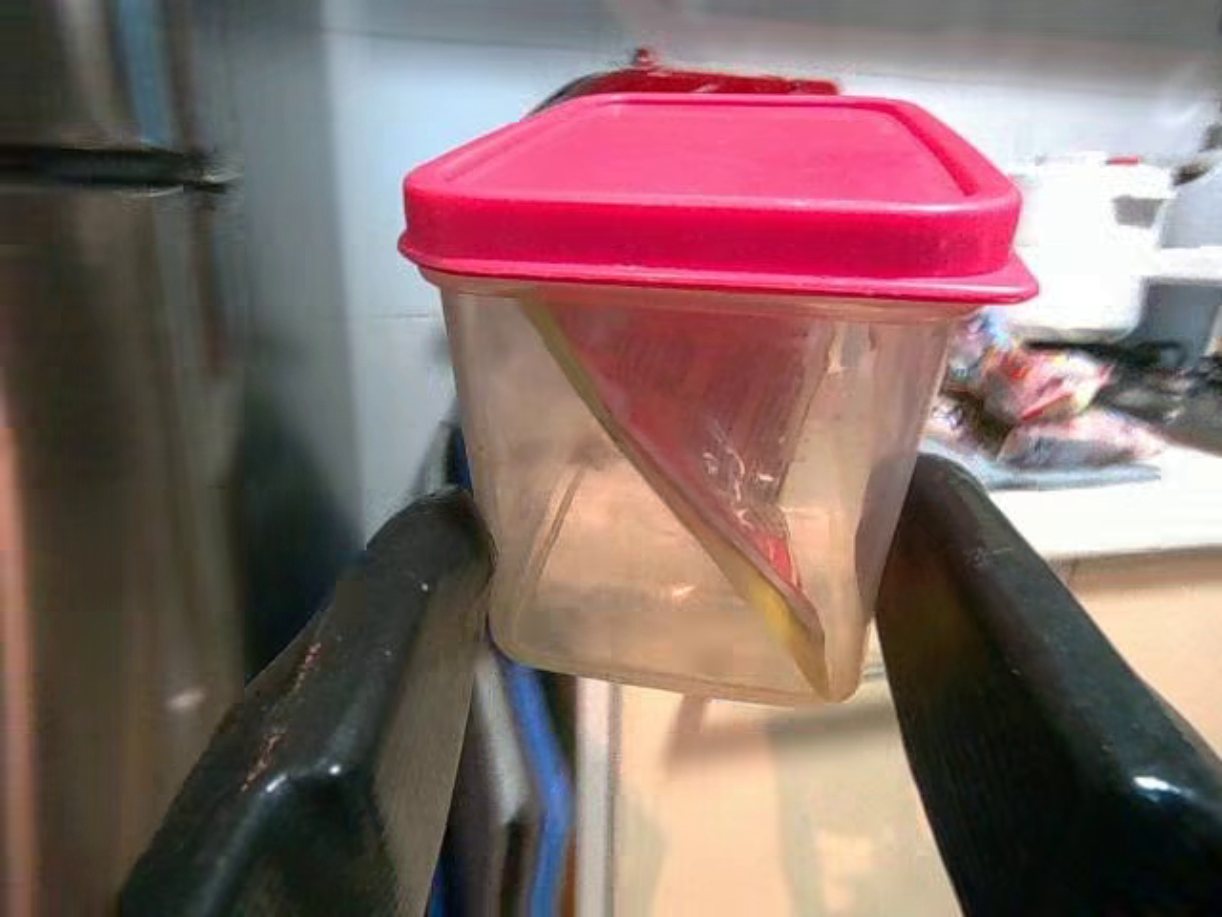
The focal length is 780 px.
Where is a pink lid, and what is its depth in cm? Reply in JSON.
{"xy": [837, 195], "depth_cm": 6.8}
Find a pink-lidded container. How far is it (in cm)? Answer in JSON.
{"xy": [707, 295], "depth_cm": 7.2}
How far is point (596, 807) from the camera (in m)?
0.475
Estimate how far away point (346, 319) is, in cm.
88.2
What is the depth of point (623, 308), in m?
0.076
